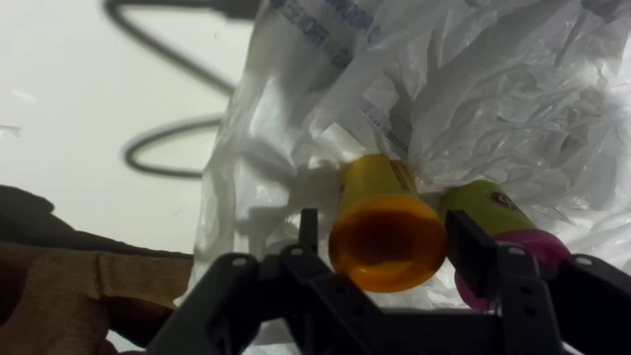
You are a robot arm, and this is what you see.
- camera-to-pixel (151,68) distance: 17cm
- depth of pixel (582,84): 17cm
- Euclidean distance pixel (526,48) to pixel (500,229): 8cm
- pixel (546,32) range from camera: 15cm
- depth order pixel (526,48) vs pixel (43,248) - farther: Pixel (43,248)
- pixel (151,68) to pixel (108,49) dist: 2cm
